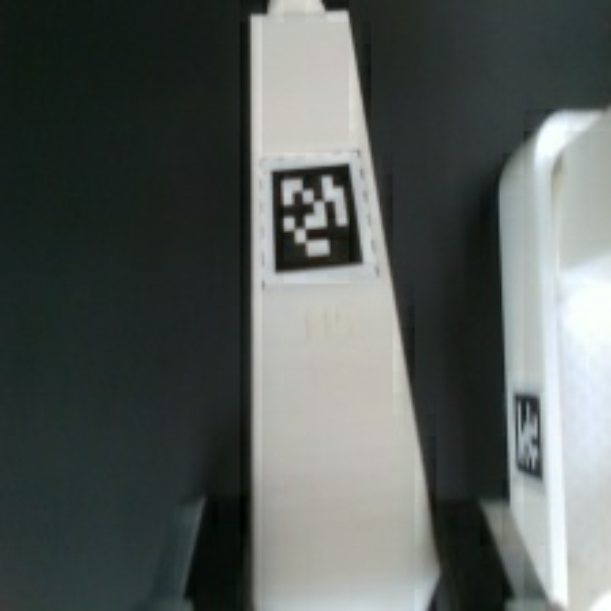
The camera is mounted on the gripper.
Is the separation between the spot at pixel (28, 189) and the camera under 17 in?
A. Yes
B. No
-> A. Yes
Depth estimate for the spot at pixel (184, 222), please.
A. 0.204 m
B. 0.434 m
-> A. 0.204 m
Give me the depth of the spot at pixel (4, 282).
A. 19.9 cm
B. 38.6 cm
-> A. 19.9 cm
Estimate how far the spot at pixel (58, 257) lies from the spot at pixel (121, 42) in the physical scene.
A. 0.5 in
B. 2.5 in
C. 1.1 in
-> B. 2.5 in
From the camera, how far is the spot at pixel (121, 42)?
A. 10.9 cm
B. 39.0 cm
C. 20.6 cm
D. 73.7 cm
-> C. 20.6 cm
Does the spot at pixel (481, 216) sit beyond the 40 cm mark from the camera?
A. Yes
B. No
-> B. No
